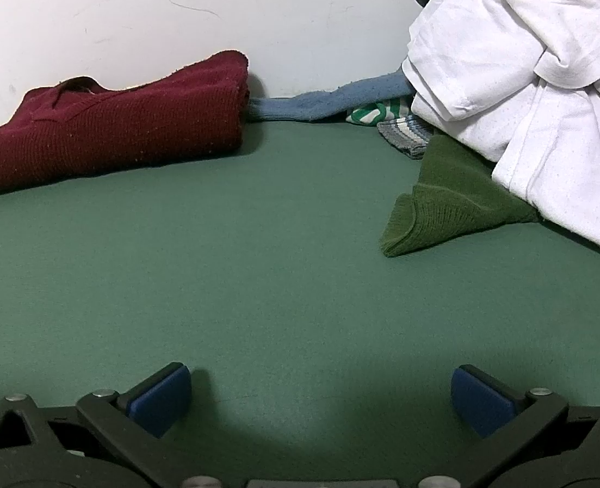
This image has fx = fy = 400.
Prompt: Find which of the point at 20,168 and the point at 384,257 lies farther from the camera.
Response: The point at 20,168.

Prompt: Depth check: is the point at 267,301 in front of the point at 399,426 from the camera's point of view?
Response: No.

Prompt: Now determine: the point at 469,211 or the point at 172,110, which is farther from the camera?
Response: The point at 172,110.

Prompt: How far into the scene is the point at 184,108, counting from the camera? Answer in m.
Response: Roughly 0.328 m.

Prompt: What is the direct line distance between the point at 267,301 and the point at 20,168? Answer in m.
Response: Roughly 0.300 m.

